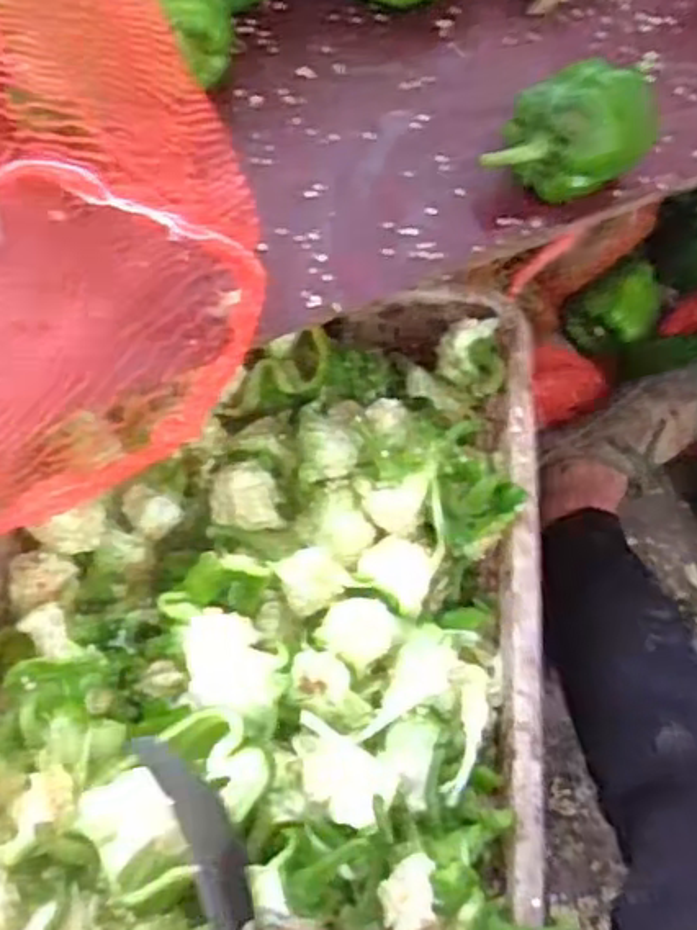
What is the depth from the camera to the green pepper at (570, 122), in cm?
63.2
